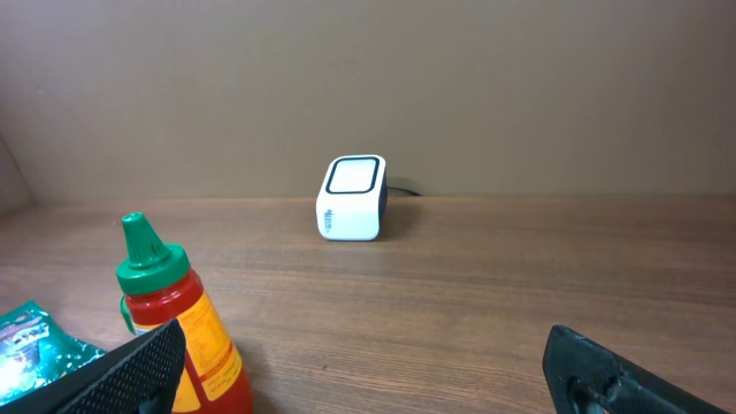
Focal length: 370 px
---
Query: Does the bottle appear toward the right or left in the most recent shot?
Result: left
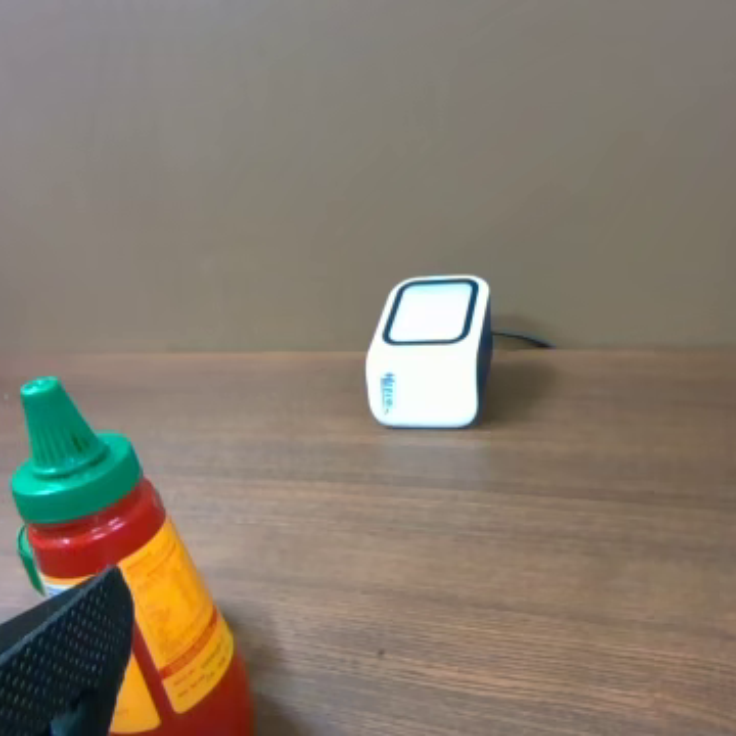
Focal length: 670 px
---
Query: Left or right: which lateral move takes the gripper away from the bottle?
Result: right
